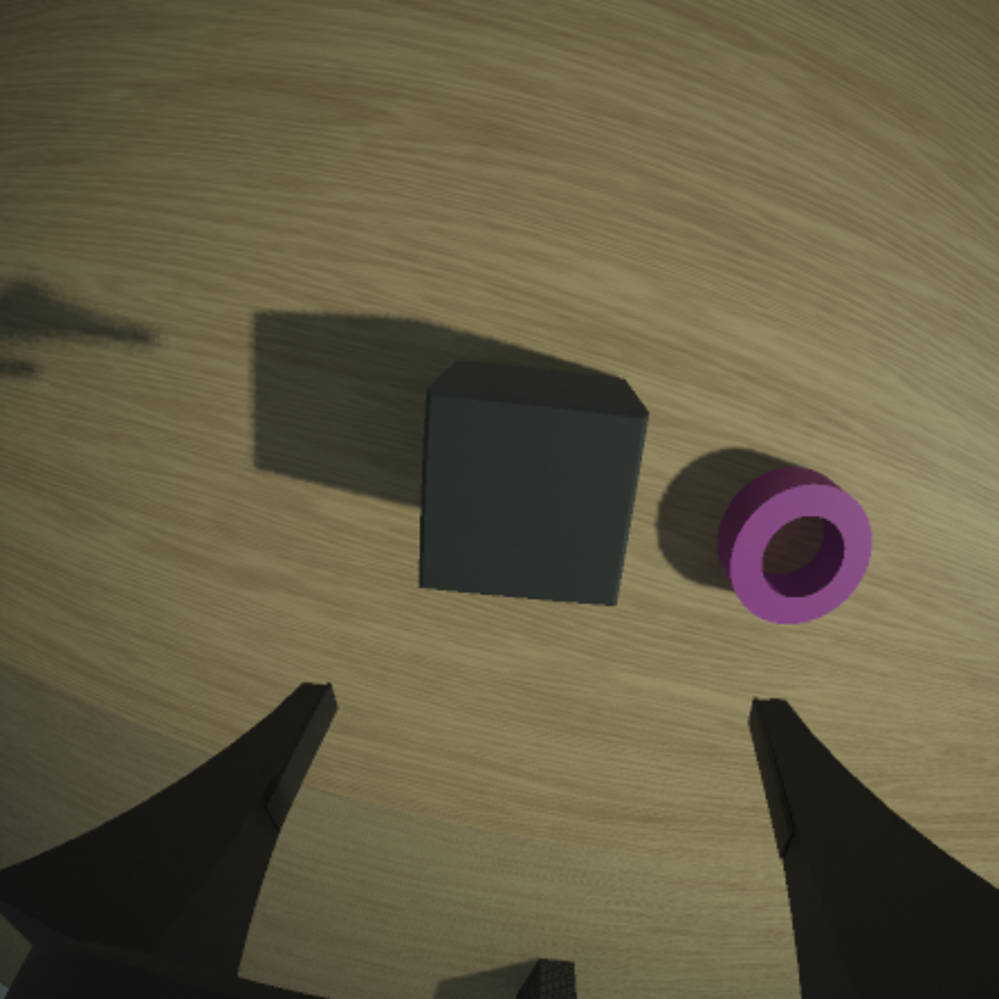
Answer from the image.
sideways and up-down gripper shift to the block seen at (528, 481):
1 cm left, then 1 cm up
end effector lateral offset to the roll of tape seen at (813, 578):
9 cm right
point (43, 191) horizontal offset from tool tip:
21 cm left
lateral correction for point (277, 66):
10 cm left
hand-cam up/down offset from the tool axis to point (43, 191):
12 cm up
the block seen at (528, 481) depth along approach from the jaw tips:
7 cm
